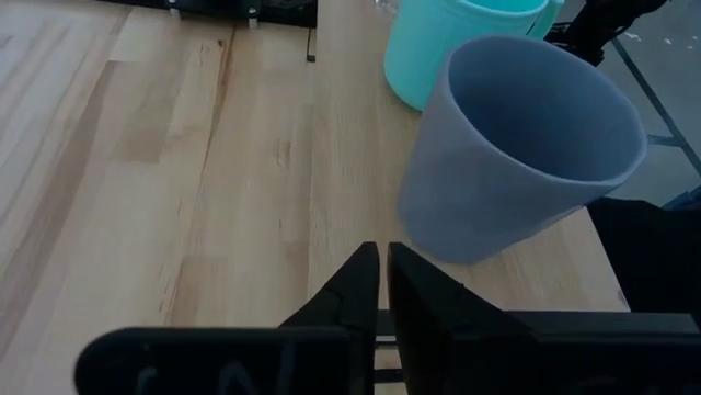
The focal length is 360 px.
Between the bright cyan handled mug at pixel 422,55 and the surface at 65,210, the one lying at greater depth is the surface at 65,210.
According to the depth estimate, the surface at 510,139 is 19cm from the camera.
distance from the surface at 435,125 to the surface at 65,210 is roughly 36cm
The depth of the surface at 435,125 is 15cm.
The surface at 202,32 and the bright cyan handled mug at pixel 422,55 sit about 40cm from each other.
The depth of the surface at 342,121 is 26cm.
